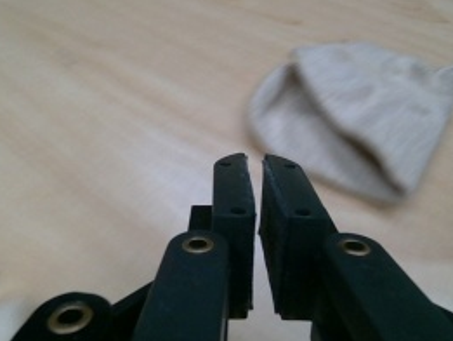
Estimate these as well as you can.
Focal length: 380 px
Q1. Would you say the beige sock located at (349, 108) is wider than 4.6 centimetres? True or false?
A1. true

